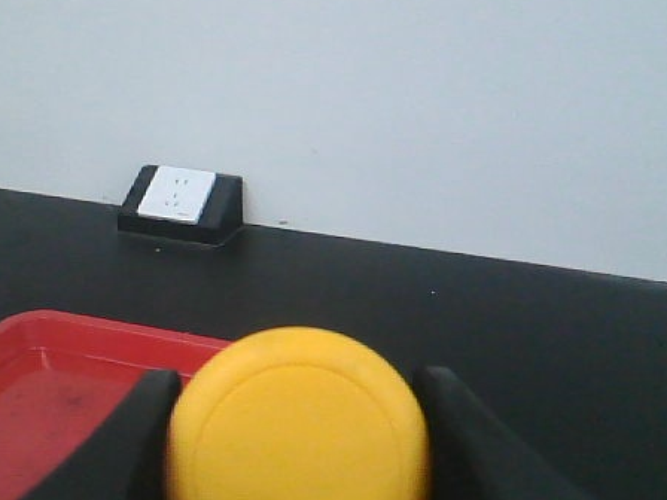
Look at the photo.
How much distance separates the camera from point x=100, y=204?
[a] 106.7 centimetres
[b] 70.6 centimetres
[a] 106.7 centimetres
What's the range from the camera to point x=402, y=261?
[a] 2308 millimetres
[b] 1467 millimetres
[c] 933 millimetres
[c] 933 millimetres
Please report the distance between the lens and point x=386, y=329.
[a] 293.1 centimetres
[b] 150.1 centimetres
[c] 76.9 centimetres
[c] 76.9 centimetres
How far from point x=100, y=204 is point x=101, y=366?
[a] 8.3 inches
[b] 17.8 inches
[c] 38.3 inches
[b] 17.8 inches
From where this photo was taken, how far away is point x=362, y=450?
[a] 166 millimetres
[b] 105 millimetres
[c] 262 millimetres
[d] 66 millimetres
[b] 105 millimetres
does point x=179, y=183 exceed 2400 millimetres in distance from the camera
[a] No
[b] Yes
[a] No
